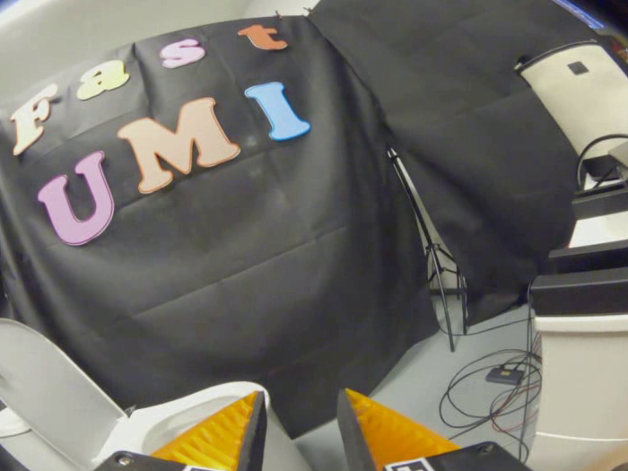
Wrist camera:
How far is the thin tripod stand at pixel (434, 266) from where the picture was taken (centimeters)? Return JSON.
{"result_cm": 106.2}
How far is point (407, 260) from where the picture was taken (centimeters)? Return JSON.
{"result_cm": 99.3}
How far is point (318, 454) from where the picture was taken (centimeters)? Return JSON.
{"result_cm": 53.8}
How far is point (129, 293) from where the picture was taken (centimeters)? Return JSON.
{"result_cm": 66.9}
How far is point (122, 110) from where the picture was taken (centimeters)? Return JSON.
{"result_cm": 72.6}
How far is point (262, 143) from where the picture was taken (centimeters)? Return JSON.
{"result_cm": 84.3}
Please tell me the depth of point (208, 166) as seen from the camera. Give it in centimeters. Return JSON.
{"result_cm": 78.6}
